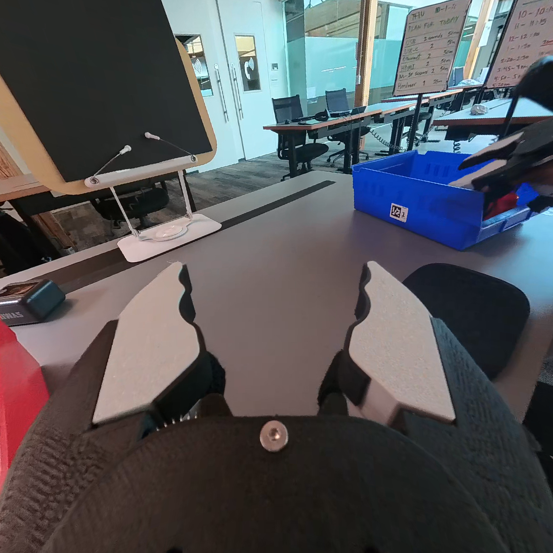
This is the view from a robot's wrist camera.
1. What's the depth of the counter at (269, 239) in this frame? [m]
about 0.509 m
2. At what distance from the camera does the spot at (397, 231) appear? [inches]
about 18.6 in
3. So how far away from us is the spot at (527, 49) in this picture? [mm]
about 930 mm
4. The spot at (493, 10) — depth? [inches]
about 179.2 in
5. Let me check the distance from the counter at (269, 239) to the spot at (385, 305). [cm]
about 43.3 cm
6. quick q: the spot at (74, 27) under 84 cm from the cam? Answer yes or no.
yes
